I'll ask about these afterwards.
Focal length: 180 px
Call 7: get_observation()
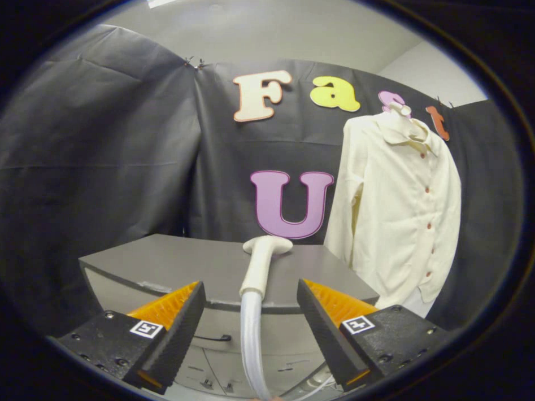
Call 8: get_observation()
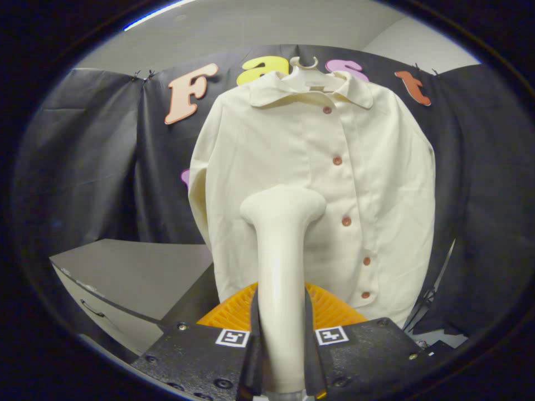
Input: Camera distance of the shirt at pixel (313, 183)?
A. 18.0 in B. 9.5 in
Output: B. 9.5 in
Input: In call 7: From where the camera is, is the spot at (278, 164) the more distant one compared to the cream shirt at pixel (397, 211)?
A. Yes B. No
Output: A. Yes
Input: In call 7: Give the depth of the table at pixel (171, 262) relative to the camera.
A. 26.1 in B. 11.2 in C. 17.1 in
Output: B. 11.2 in
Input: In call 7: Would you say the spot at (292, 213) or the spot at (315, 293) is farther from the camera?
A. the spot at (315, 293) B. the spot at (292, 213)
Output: B. the spot at (292, 213)
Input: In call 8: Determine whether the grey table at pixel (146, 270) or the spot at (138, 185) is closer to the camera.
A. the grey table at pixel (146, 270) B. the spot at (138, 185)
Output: A. the grey table at pixel (146, 270)
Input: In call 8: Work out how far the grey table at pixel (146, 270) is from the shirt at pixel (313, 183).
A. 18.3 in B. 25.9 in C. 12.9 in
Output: C. 12.9 in
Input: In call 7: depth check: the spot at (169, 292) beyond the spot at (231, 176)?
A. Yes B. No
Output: B. No
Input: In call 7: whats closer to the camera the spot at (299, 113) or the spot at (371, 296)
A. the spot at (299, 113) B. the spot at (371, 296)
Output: B. the spot at (371, 296)
